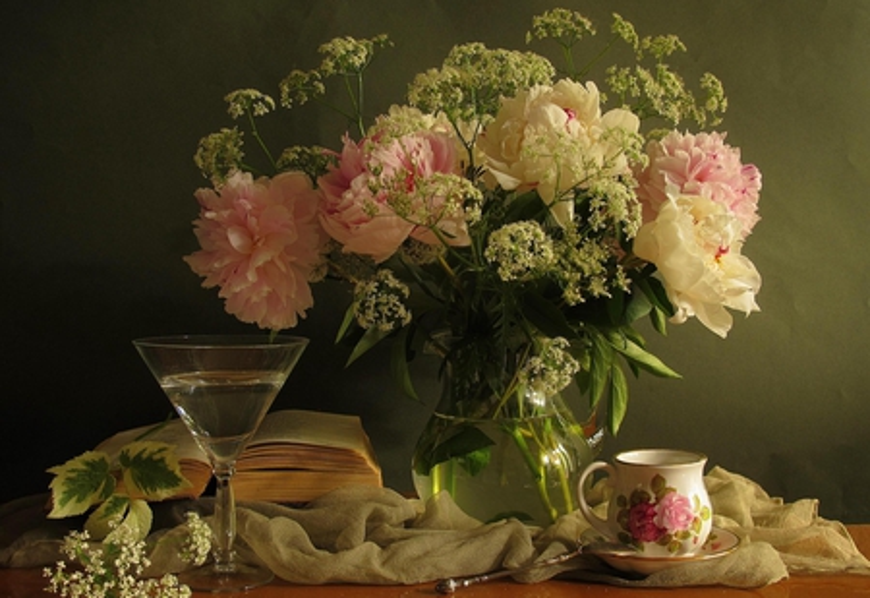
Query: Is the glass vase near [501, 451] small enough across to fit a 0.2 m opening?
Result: yes
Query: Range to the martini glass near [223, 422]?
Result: ~1.19 m
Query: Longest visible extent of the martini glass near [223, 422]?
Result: ~0.19 m
